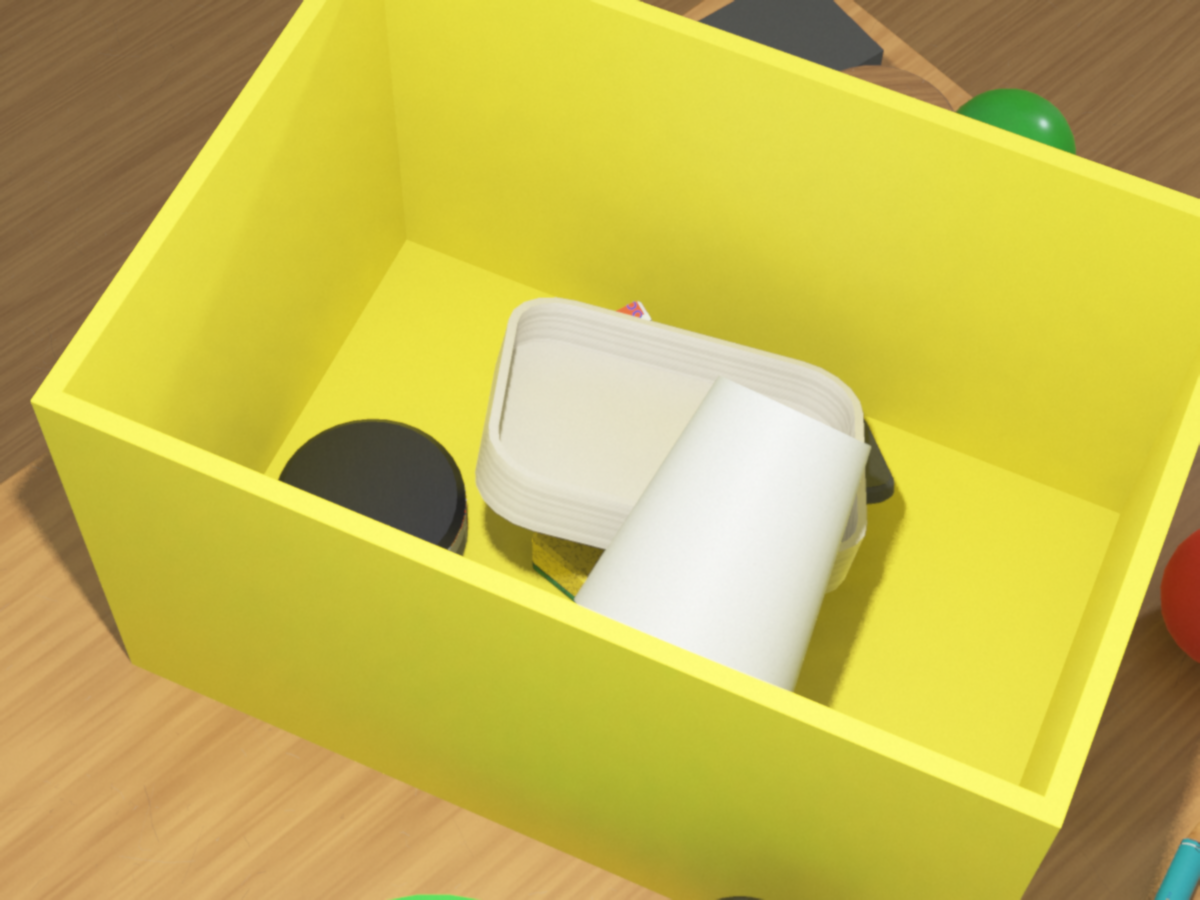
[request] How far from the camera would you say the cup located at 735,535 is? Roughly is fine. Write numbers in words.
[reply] seven hundred ninety-eight millimetres
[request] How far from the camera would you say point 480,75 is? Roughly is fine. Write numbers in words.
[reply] nine hundred forty-six millimetres
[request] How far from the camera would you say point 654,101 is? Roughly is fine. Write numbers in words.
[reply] nine hundred ten millimetres
